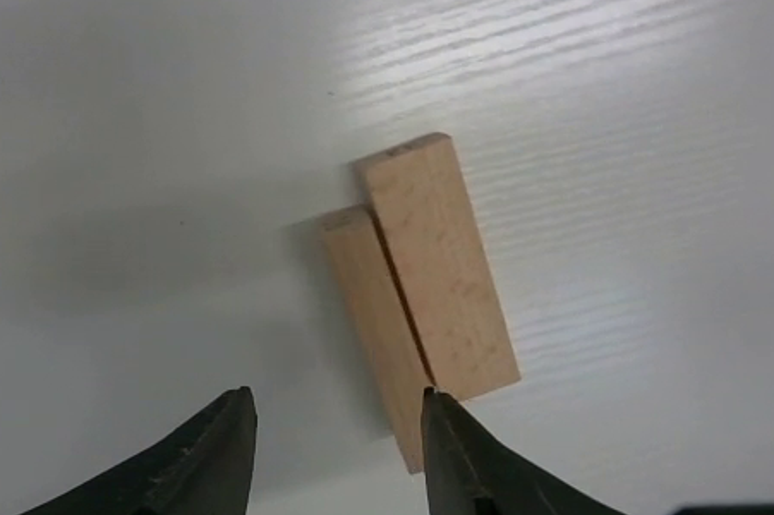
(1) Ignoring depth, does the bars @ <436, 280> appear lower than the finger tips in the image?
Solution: No.
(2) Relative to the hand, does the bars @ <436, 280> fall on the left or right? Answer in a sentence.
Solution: Horizontally, the bars @ <436, 280> are offset from the gripper to the right.
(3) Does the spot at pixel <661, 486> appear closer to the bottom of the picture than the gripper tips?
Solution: Yes.
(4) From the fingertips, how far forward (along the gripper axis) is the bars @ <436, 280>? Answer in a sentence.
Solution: Ignoring sideways offset, the bars @ <436, 280> are ahead of the fingertips along the gripper's axis by 4.6 centimeters.
